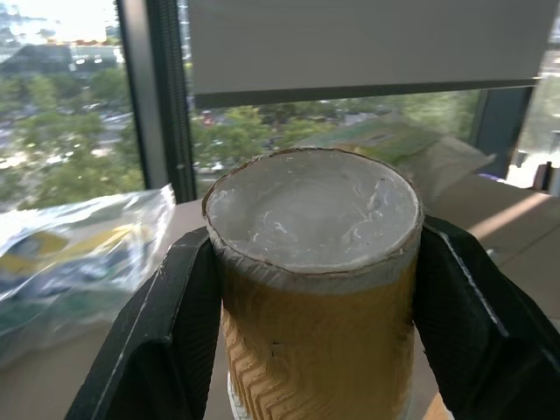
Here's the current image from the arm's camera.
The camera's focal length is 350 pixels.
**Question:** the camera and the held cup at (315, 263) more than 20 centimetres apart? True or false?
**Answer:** false

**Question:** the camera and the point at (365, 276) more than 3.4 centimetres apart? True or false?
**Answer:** true

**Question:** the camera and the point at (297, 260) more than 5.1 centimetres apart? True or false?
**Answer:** true

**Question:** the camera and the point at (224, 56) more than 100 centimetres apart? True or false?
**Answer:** false

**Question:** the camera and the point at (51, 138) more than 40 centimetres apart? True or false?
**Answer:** true

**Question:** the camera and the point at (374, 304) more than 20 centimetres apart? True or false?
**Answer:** false

